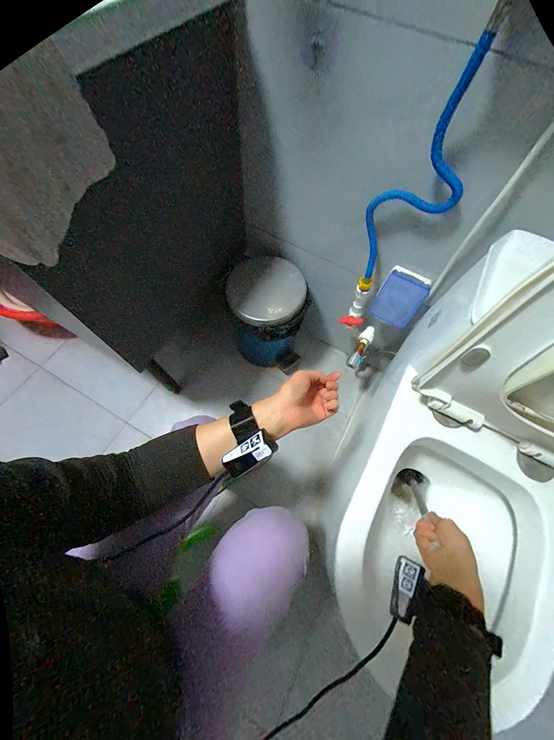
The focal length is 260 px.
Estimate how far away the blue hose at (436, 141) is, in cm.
46.4
